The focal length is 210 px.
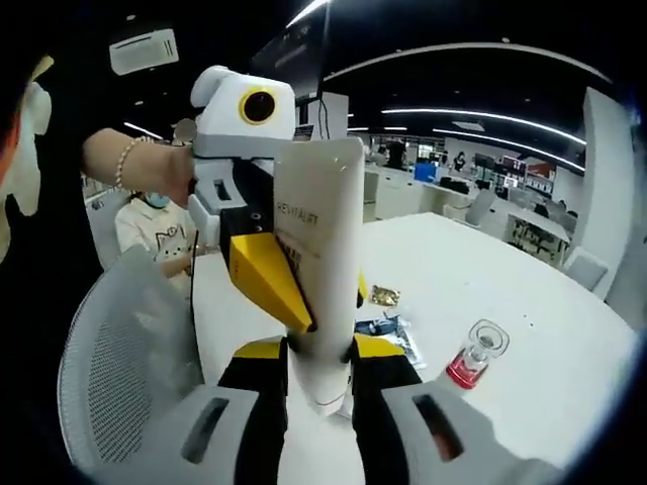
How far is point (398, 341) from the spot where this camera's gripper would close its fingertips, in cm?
25.3

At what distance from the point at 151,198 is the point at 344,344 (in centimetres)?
96.1

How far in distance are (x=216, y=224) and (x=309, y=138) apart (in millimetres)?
630

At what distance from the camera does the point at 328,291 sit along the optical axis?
0.257 ft

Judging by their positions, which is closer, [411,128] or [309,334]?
[309,334]

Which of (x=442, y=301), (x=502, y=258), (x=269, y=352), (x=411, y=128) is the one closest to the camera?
(x=269, y=352)

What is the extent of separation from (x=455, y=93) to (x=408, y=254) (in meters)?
4.572

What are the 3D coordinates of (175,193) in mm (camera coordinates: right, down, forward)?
(-141, -48, 168)

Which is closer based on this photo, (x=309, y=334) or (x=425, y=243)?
(x=309, y=334)

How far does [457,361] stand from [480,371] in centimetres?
2.6

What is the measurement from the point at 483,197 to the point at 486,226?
298 mm

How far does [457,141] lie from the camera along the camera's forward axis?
4654 millimetres

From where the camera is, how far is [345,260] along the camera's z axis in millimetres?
74

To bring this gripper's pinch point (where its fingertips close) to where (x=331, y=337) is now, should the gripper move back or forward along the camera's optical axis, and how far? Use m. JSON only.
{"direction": "back", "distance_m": 0.041}

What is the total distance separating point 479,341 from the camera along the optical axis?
12.4cm

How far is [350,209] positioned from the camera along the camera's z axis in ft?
0.219

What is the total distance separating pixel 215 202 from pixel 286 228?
0.049 metres

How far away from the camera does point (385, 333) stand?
0.335 metres

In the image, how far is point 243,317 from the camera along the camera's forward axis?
1.201 ft

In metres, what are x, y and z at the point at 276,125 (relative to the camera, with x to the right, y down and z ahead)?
(-0.033, -0.087, 0.138)

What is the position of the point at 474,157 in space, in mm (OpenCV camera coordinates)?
(4080, -2298, 4253)

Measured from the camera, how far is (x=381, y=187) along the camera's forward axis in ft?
10.079

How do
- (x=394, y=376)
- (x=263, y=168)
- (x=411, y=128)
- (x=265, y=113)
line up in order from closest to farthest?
(x=394, y=376)
(x=265, y=113)
(x=263, y=168)
(x=411, y=128)

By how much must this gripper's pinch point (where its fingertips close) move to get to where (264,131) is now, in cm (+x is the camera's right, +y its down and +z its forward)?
(-5.2, -13.6, 0.8)

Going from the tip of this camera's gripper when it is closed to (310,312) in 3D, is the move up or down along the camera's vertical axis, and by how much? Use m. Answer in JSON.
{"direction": "up", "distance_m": 0.027}

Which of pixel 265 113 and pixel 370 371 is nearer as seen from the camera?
pixel 370 371

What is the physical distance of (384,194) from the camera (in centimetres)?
304.3
